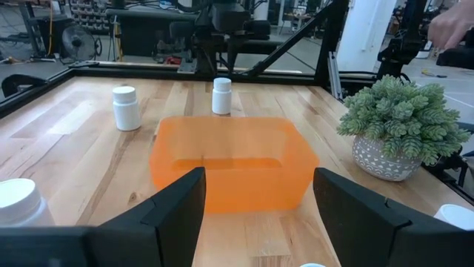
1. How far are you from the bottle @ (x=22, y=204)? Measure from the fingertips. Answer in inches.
Right now, the bottle @ (x=22, y=204) is 8.2 in from the gripper tips.
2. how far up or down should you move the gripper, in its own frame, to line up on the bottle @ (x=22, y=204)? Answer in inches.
The TCP, moving up or down in gripper coordinates to center on the bottle @ (x=22, y=204), needs to go 2.5 in down.
